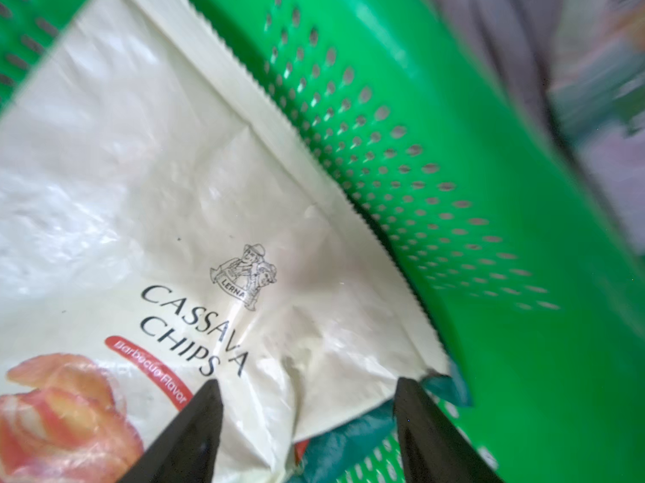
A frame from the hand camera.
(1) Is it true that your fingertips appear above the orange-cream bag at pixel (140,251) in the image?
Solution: no
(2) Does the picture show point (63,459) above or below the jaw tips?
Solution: below
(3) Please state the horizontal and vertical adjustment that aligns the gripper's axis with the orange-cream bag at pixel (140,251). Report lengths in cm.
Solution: left 6.7 cm / up 3.2 cm
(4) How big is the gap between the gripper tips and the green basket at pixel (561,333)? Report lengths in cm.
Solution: 8.7 cm
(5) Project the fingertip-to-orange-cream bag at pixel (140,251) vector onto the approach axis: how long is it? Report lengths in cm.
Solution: 3.3 cm
